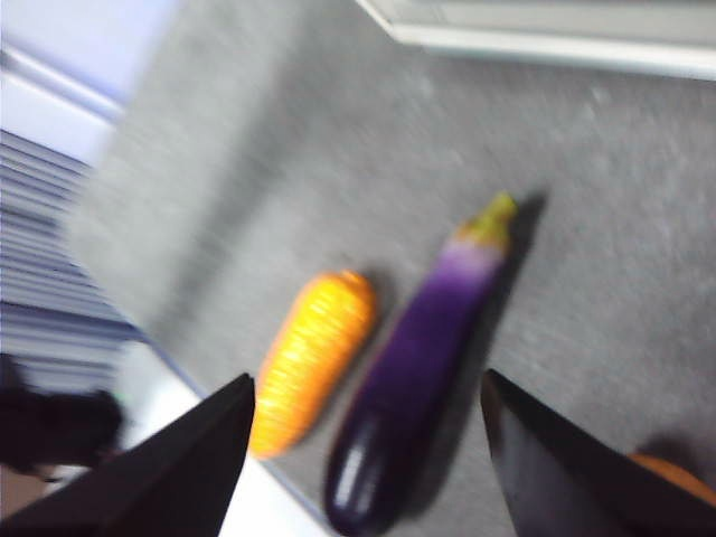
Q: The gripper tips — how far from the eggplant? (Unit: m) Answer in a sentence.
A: The distance separating the eggplant from the fingertips is 0.138 m.
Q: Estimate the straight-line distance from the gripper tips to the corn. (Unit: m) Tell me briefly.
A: Distance from the fingertips to the corn: 0.199 m.
